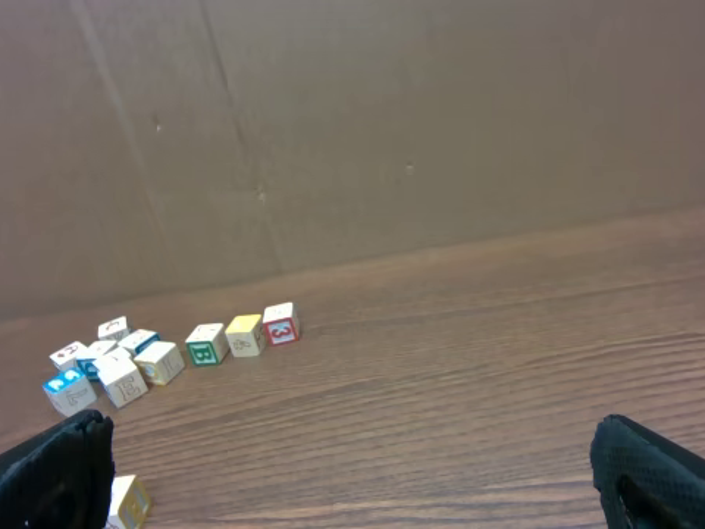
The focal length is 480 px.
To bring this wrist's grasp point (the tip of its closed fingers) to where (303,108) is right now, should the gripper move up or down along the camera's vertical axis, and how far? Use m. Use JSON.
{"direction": "up", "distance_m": 0.220}

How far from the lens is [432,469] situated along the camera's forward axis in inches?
12.27

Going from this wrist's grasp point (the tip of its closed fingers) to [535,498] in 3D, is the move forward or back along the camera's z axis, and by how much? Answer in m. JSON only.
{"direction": "forward", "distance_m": 0.181}

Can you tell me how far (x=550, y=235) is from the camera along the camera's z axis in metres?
0.585

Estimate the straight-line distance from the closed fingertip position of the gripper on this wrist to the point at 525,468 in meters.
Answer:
0.246

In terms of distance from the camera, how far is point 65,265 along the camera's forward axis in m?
0.686

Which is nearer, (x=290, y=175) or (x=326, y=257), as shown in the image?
(x=290, y=175)

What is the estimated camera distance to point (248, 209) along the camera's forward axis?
0.623m

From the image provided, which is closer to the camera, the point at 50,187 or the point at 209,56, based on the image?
the point at 209,56

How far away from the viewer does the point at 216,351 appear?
47.9cm

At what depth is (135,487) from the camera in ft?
1.060

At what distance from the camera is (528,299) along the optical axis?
46.9cm

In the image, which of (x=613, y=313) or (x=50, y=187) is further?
(x=50, y=187)

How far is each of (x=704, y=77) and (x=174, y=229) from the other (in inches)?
26.43

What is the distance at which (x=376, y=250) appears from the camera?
2.089 ft

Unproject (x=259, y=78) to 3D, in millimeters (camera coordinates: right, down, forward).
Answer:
(-108, -216, 554)

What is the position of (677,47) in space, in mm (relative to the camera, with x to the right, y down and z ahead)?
(362, -241, 515)

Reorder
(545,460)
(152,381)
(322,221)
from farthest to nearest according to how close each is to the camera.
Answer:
(322,221), (152,381), (545,460)

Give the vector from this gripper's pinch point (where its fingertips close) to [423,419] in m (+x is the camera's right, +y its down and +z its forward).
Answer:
(0.051, 0.081, 0.258)

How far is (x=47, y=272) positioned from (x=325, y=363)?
0.491 metres

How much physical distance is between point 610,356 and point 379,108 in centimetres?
36.2

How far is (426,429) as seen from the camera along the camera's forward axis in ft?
1.127

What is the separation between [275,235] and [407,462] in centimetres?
38.5

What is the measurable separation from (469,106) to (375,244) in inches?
8.15

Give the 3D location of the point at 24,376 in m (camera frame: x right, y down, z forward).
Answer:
(-0.374, 0.128, 0.549)

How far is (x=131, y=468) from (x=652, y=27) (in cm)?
66.8

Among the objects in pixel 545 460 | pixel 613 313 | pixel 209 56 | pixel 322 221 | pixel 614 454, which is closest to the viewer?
pixel 614 454
